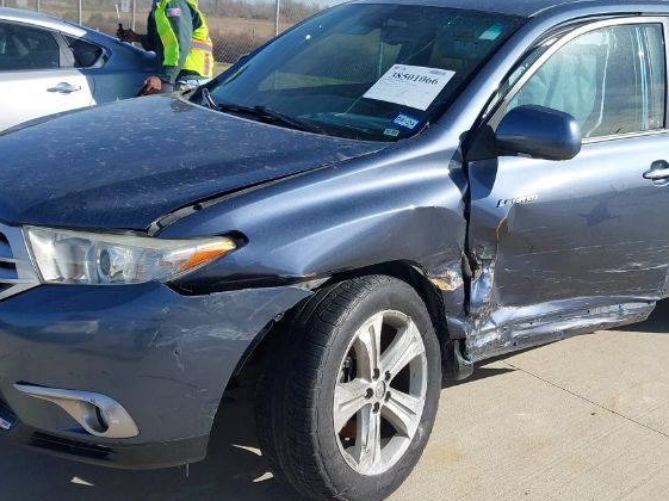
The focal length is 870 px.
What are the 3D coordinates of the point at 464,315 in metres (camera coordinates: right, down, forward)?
(0.49, 0.25, 3.26)

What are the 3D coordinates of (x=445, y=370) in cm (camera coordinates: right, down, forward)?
(43, 46, 335)

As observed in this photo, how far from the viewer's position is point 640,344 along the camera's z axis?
4609 mm

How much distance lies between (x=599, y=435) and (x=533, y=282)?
748 mm

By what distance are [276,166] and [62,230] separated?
0.69m

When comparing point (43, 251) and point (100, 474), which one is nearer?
point (43, 251)

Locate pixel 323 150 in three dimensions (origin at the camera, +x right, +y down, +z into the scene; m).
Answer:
(-0.04, -0.35, 3.01)

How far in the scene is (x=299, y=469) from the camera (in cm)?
278

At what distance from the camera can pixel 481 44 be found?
136 inches

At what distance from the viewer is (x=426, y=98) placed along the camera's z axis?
331 centimetres

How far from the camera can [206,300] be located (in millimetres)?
2540

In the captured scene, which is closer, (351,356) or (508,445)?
(351,356)

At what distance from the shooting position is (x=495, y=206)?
319 centimetres

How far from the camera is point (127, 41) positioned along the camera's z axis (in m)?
7.38

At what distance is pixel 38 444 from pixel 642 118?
2803 millimetres

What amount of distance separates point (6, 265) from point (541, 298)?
79.8 inches

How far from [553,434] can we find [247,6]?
1762 cm

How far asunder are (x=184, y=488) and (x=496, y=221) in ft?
4.86

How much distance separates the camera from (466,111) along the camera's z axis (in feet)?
10.5

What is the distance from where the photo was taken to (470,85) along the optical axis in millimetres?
3284
